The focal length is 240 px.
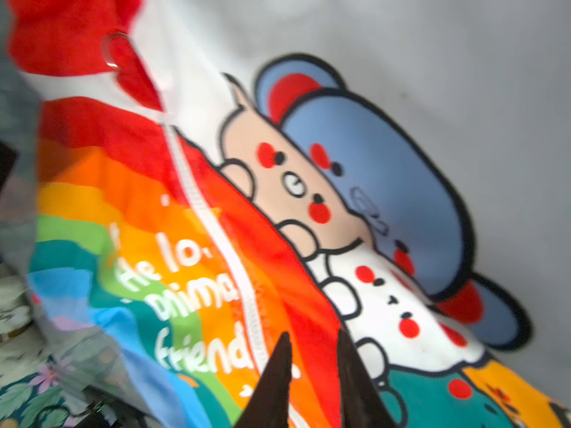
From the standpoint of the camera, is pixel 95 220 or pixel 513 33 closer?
pixel 513 33

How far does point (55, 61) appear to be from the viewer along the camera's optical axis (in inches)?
6.43

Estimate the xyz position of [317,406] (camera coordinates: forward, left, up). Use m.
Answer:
(0.155, -0.021, -0.116)

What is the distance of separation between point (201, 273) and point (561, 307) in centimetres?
18.4

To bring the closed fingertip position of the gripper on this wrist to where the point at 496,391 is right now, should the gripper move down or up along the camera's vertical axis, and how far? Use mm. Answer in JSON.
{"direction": "down", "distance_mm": 27}

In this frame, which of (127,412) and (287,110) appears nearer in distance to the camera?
(287,110)

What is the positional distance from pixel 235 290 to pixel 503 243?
14.3cm

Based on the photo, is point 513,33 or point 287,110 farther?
point 287,110

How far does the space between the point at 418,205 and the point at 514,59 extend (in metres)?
0.05

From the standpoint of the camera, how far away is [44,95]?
0.643 ft

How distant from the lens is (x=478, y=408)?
0.361 feet

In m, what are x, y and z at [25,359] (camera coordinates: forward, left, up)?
(0.524, 0.516, -0.269)

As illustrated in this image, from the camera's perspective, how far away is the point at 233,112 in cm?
11.4

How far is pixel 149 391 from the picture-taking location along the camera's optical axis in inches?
9.88

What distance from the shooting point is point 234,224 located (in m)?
0.14

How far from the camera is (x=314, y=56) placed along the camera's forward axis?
0.09 metres

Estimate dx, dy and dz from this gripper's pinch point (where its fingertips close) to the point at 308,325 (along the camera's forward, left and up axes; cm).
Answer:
(4.7, -0.6, -1.2)

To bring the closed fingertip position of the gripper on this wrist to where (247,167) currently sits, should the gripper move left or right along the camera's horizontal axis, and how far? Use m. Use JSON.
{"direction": "left", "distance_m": 0.026}

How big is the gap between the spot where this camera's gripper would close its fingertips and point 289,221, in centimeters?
5.5

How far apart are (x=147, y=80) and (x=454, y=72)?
0.472 ft

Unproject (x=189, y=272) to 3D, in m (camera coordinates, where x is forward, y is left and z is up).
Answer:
(0.177, 0.067, -0.039)

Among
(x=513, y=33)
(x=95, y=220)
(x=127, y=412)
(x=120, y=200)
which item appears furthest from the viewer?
(x=127, y=412)

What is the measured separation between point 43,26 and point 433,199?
0.799 ft

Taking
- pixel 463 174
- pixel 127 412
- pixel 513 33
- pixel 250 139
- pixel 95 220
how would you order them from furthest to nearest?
1. pixel 127 412
2. pixel 95 220
3. pixel 250 139
4. pixel 463 174
5. pixel 513 33

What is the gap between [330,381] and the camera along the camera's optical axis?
146 mm

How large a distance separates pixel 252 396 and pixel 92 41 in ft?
0.61

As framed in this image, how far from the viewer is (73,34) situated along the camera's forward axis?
0.15 meters
